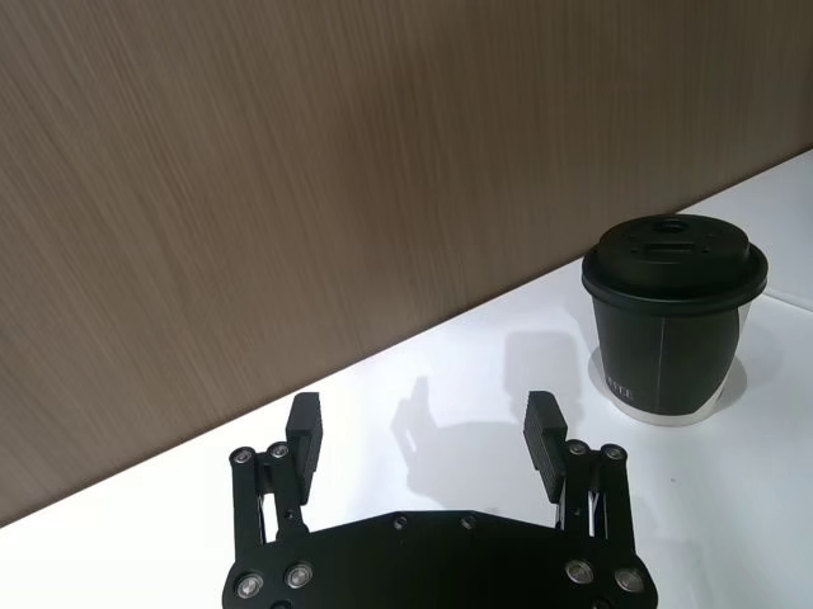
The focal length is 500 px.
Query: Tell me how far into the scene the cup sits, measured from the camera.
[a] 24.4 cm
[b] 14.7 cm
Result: a
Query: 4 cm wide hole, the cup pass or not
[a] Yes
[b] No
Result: b
